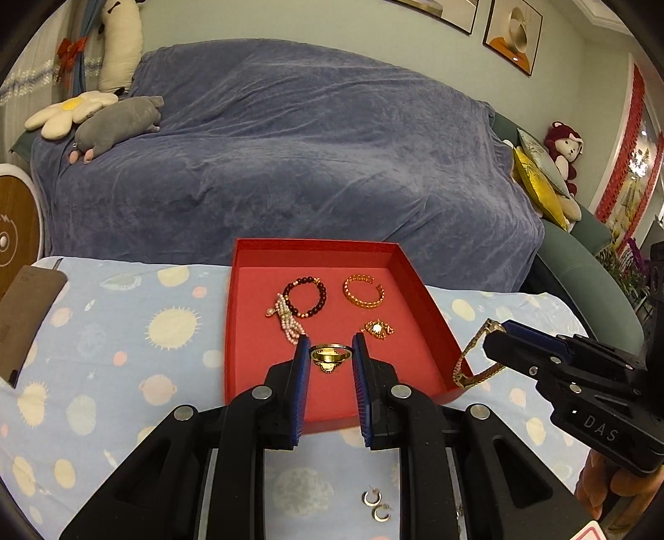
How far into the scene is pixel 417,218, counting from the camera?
About 797 mm.
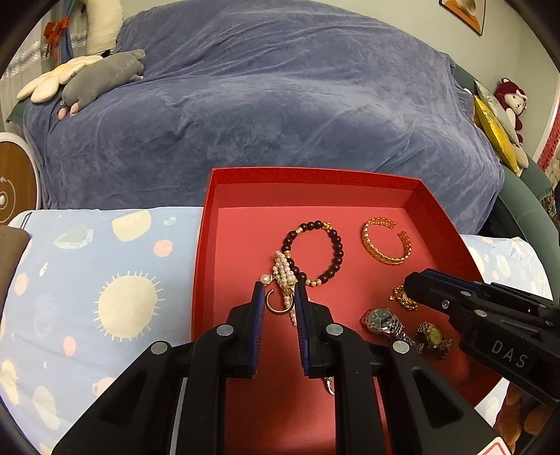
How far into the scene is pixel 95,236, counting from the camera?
About 170 mm.
